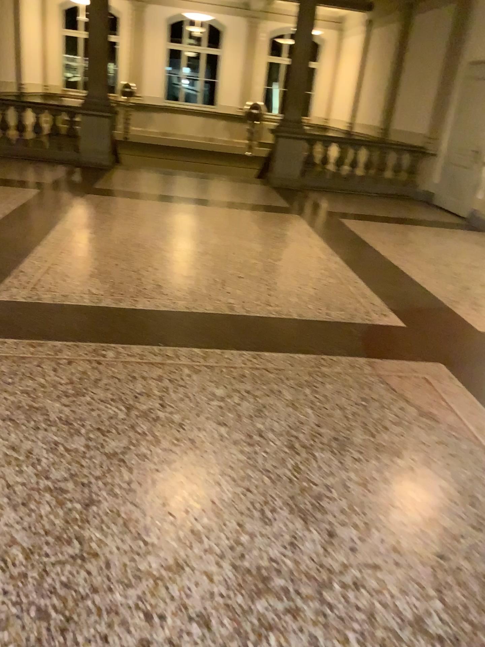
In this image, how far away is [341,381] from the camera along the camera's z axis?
2.86 meters

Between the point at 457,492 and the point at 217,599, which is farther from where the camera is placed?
the point at 457,492

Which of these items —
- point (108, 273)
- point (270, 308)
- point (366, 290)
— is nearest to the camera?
point (270, 308)

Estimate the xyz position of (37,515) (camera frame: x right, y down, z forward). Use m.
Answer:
(-0.66, 0.65, 1.74)

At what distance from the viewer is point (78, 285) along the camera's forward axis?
3.79 m

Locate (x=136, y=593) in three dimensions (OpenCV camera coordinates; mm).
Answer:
(-297, 784, 1516)

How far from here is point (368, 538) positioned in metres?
1.82

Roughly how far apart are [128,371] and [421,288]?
9.33 feet

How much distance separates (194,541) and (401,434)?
45.6 inches

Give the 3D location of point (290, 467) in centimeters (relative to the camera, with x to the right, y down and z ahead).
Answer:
(19, 60, 212)

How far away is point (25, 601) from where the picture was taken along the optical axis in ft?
4.78

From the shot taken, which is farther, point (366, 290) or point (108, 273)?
point (366, 290)

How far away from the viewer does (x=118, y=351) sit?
291cm

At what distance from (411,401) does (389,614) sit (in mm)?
1330

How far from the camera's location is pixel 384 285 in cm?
457

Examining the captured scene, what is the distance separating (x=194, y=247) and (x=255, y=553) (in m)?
3.51

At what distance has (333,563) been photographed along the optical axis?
66.8 inches

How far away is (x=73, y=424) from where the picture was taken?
7.31 ft

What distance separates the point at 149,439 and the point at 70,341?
3.43 feet

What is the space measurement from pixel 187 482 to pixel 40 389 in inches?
36.3

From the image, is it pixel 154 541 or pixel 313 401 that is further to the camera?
pixel 313 401

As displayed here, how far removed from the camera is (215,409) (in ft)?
8.05

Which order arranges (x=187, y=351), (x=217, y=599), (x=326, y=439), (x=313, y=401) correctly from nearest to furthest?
(x=217, y=599), (x=326, y=439), (x=313, y=401), (x=187, y=351)
